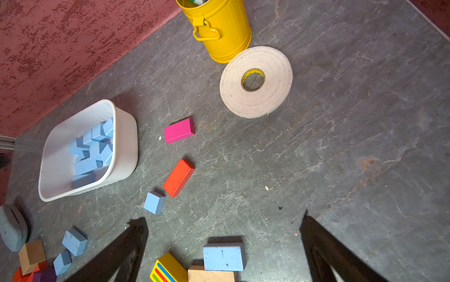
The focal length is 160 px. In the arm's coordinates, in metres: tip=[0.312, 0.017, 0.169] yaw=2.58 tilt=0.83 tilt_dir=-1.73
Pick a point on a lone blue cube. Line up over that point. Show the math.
Lone blue cube: at (154, 202)
Going straight down, the gripper lands at: (264, 204)
Offset right in the image ≈ -0.195 m
Offset up in the image ≈ -0.004 m
Image right, in the arm's axes = (cos(yaw), sin(yaw)) = (cos(2.58), sin(2.58)) = (-0.846, 0.533)
Image up, in the arm's axes = (-sin(yaw), cos(yaw)) = (-0.533, -0.846)
Move = offset right × image right + offset up × image up = -0.195 × (-0.846, 0.533) + (-0.004) × (-0.533, -0.846) = (0.167, -0.101) m
Target = tip + move = (0.312, 0.017) + (0.167, -0.101) = (0.479, -0.084) m
Distance to move = √(0.167² + (-0.101)²) = 0.195 m
Lined up before the move (within 0.02 m)? 0.195 ≥ 0.02, so no
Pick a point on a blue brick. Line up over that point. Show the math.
Blue brick: at (223, 256)
Going straight down, the gripper lands at: (264, 204)
Offset right in the image ≈ -0.059 m
Offset up in the image ≈ -0.066 m
Image right, in the arm's axes = (cos(yaw), sin(yaw)) = (cos(2.58), sin(2.58)) = (-0.846, 0.533)
Image up, in the arm's axes = (-sin(yaw), cos(yaw)) = (-0.533, -0.846)
Move = offset right × image right + offset up × image up = -0.059 × (-0.846, 0.533) + (-0.066) × (-0.533, -0.846) = (0.085, 0.024) m
Target = tip + move = (0.312, 0.017) + (0.085, 0.024) = (0.397, 0.041) m
Distance to move = √(0.085² + 0.024²) = 0.088 m
Lined up before the move (within 0.02 m)? 0.088 ≥ 0.02, so no
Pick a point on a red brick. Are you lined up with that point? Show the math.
Red brick: at (179, 178)
Going straight down, the gripper lands at: (264, 204)
Offset right in the image ≈ -0.142 m
Offset up in the image ≈ 0.037 m
Image right, in the arm's axes = (cos(yaw), sin(yaw)) = (cos(2.58), sin(2.58)) = (-0.846, 0.533)
Image up, in the arm's axes = (-sin(yaw), cos(yaw)) = (-0.533, -0.846)
Move = offset right × image right + offset up × image up = -0.142 × (-0.846, 0.533) + 0.037 × (-0.533, -0.846) = (0.100, -0.107) m
Target = tip + move = (0.312, 0.017) + (0.100, -0.107) = (0.412, -0.090) m
Distance to move = √(0.100² + (-0.107)²) = 0.146 m
Lined up (within 0.02 m)? 0.146 ≥ 0.02, so no
